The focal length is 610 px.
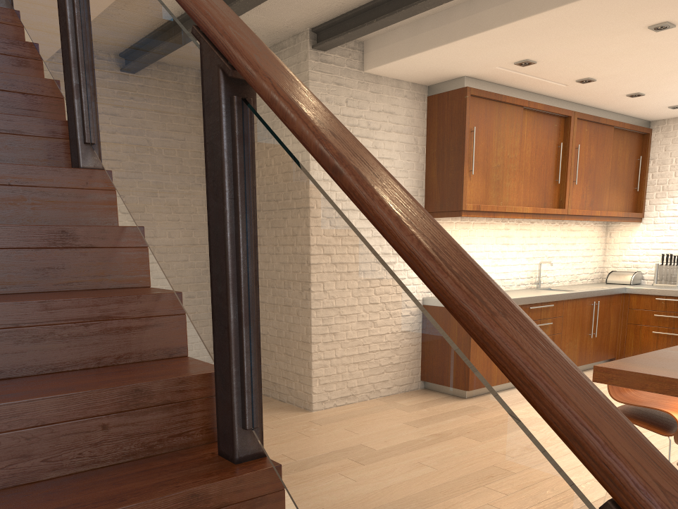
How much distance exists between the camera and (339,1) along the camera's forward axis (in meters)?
4.57

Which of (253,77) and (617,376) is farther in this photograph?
(617,376)

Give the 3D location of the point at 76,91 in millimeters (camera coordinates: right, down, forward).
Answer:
(-872, -530, 2160)

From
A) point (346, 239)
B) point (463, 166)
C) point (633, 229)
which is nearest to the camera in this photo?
point (346, 239)

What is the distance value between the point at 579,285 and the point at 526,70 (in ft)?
10.3

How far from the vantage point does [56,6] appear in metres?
2.35

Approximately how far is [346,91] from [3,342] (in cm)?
422

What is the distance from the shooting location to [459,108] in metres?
5.62

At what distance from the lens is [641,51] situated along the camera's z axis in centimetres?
494

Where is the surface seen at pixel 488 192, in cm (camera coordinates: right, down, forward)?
(137, -55, 584)

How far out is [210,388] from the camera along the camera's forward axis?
1.55m

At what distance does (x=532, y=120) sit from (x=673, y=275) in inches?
107

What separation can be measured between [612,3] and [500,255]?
121 inches

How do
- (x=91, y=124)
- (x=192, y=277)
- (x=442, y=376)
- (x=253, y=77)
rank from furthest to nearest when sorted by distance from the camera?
1. (x=91, y=124)
2. (x=192, y=277)
3. (x=253, y=77)
4. (x=442, y=376)

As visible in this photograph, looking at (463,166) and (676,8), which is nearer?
(676,8)

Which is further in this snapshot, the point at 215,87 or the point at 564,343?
the point at 564,343

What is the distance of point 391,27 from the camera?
200 inches

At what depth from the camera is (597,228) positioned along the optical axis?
7886 millimetres

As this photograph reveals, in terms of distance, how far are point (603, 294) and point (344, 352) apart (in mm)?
6438

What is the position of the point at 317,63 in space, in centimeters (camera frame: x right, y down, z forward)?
(-17, -146, 513)

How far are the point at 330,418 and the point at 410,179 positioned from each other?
479 cm

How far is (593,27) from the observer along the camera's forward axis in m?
4.40

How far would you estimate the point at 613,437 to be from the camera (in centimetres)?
71
